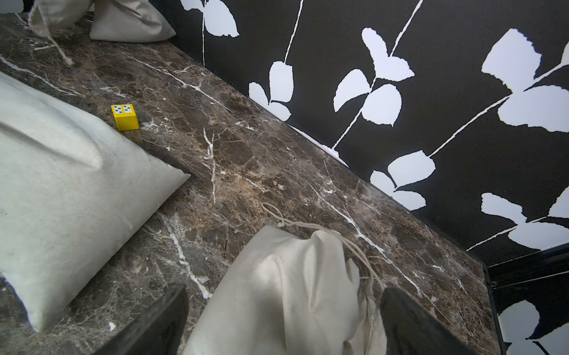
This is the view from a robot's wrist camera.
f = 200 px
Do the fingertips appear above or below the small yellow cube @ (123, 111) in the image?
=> below
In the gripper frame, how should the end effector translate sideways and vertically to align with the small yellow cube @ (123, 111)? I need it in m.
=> 0.262 metres left; 0.040 metres up
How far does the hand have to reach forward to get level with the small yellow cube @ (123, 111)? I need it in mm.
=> 274 millimetres
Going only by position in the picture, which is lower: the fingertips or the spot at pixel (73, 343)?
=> the spot at pixel (73, 343)
